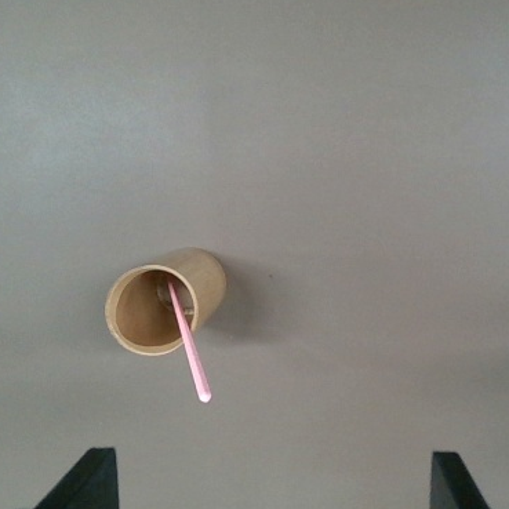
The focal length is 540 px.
In which lateral direction, left or right, does the pink stick near (203, 388) sit relative to the gripper? Left, judging by the image.
how far forward must the claw go to be level with the pink stick near (203, 388) 9.3 inches.
